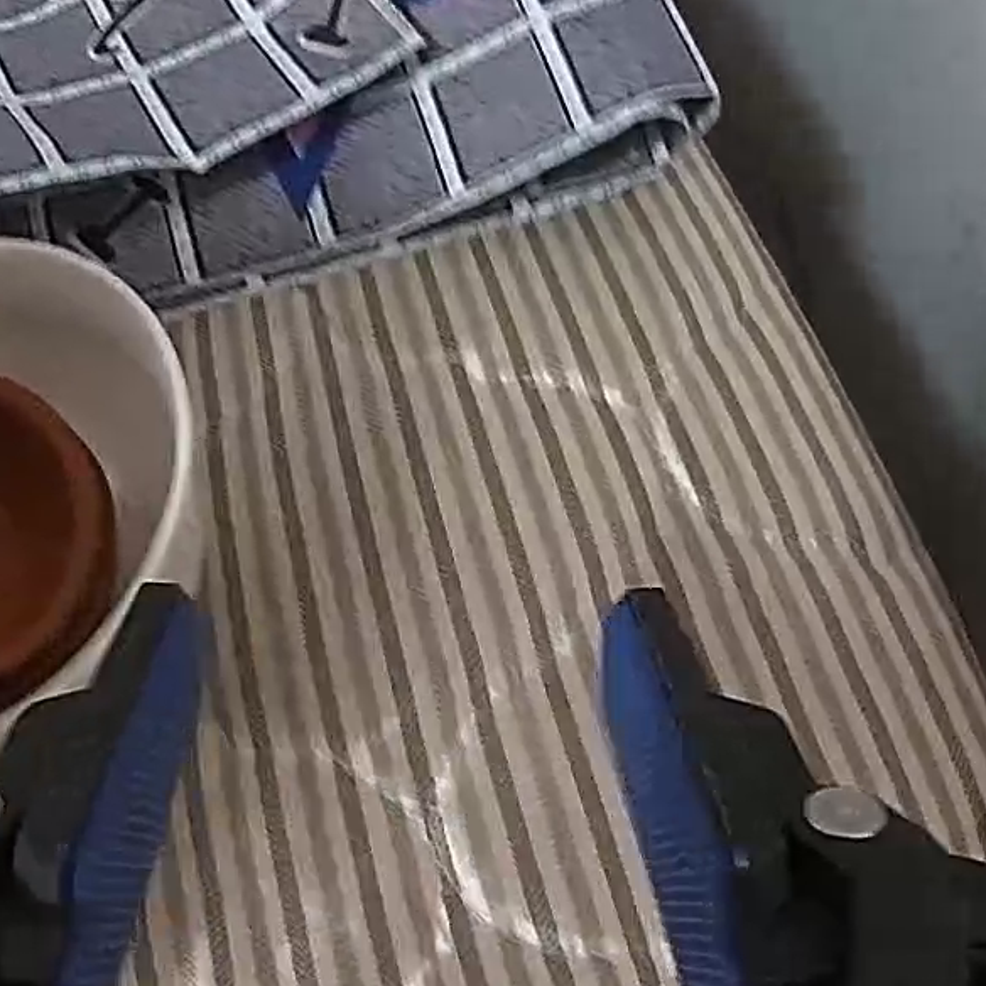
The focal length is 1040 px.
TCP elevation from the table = 0.088m
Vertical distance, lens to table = 0.212m
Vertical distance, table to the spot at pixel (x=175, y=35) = 0.039m
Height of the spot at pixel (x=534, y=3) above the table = 0.044m
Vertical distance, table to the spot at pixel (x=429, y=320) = 0.000m
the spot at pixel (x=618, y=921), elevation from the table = 0.000m
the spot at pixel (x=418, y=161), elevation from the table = 0.016m
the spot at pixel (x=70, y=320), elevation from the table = 0.049m
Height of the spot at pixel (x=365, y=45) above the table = 0.036m
